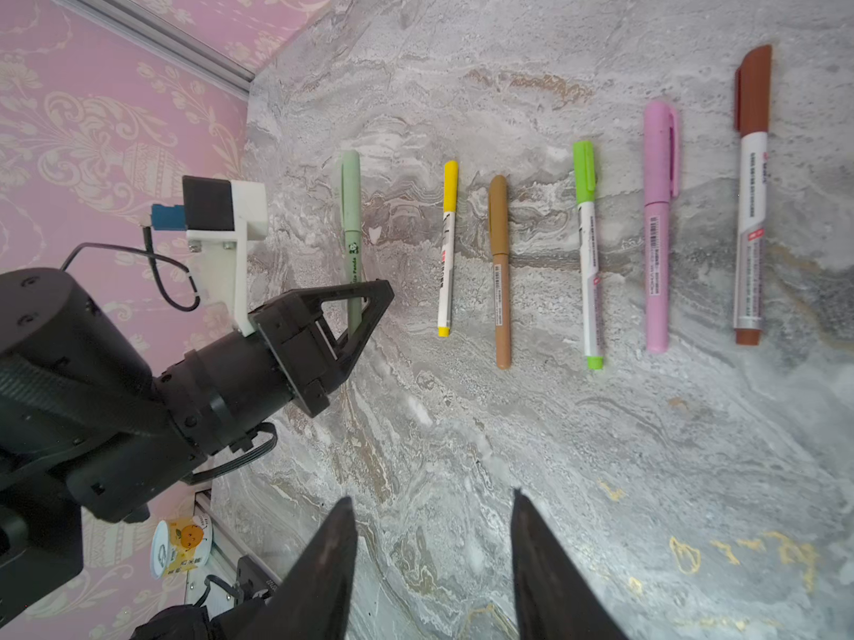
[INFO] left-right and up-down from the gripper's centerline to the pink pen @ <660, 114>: 13.5 cm right, 8.9 cm up
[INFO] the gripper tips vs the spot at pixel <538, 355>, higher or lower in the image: lower
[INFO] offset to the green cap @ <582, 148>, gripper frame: 10.3 cm right, 7.0 cm up, 19.4 cm forward
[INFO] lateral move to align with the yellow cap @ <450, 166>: 2.1 cm right
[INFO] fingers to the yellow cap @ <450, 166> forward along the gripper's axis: 26.9 cm
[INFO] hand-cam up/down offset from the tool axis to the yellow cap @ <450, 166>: 5.2 cm up
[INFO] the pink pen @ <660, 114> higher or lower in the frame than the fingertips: higher
